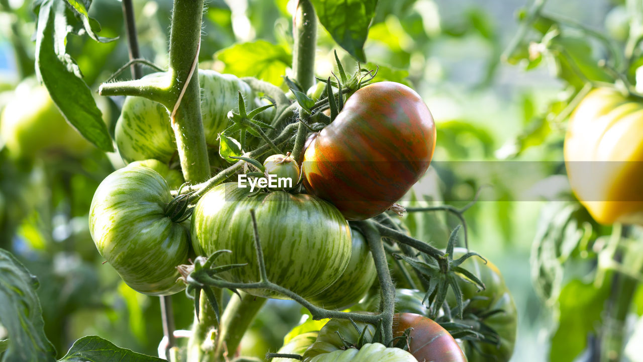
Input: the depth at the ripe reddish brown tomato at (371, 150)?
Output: ~379 mm.
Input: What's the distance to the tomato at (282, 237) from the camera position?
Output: ~370 mm.
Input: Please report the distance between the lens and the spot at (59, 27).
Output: ~436 mm.
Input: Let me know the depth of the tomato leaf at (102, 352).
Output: ~425 mm.
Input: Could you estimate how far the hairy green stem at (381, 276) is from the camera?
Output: ~413 mm.
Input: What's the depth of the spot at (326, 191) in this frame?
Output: ~395 mm.
